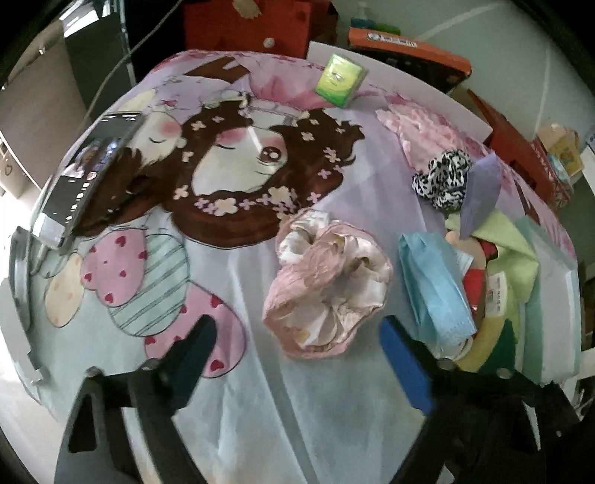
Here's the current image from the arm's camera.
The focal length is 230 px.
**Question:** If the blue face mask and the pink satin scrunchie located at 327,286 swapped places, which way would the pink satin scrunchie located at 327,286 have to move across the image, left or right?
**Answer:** Right

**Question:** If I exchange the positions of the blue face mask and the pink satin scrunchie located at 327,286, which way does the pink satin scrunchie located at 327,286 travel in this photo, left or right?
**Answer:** Right

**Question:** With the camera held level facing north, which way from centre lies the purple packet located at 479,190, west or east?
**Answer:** East

